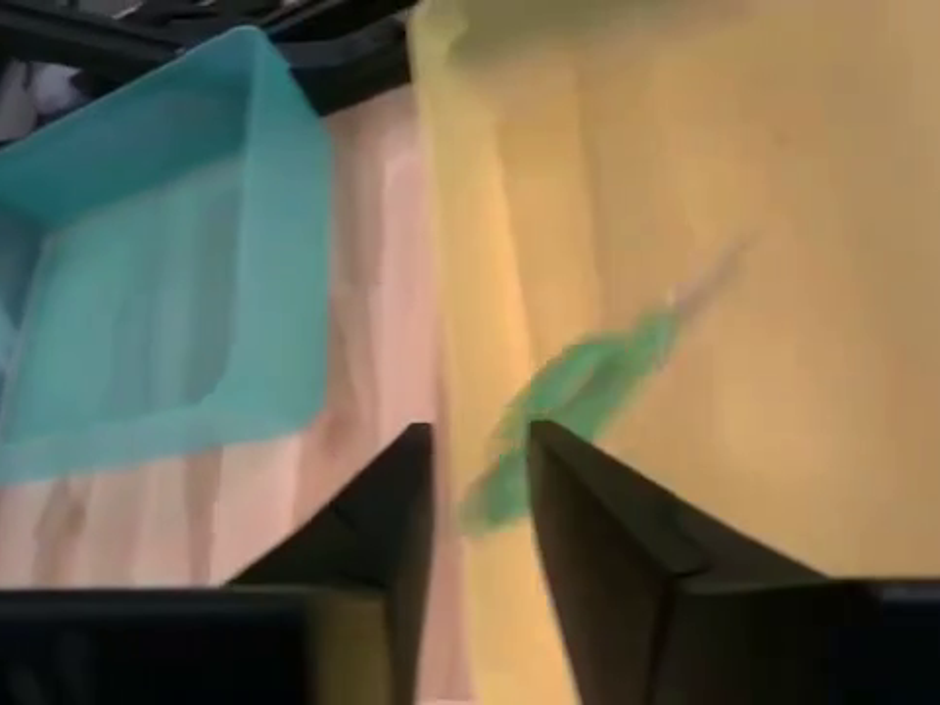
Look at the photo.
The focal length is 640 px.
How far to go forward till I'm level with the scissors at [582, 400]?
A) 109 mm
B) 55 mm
A)
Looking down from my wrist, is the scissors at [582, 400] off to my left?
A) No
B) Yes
A)
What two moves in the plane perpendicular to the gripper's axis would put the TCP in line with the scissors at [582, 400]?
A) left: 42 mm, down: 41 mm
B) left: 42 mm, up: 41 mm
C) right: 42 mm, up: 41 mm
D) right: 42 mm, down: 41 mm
D)
